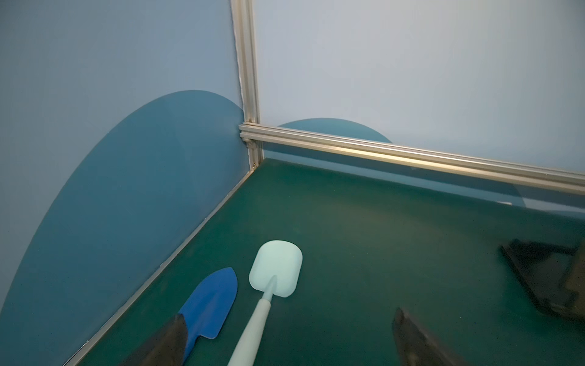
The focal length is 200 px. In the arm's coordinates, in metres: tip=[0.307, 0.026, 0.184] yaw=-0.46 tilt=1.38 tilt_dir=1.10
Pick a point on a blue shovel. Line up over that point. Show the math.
Blue shovel: pixel (212, 301)
Going straight down, the gripper lands: below the picture
Error right in the picture ~ -0.094 m
Error up in the picture ~ 0.100 m
Picture right, in the arm's axes = (cos(yaw), sin(yaw)) = (cos(-0.46), sin(-0.46)) = (0.896, -0.444)
Picture up, in the arm's axes = (-sin(yaw), cos(yaw)) = (0.444, 0.896)
Move = error right * picture right + error up * picture up = -0.094 * (0.896, -0.444) + 0.100 * (0.444, 0.896) = (-0.040, 0.131) m
Target = tip + move = (0.307, 0.026) + (-0.040, 0.131) = (0.267, 0.157) m
Distance to move = sqrt((-0.040)**2 + 0.131**2) = 0.137 m
Already lined up (within 0.02 m)? 0.137 >= 0.02, so no
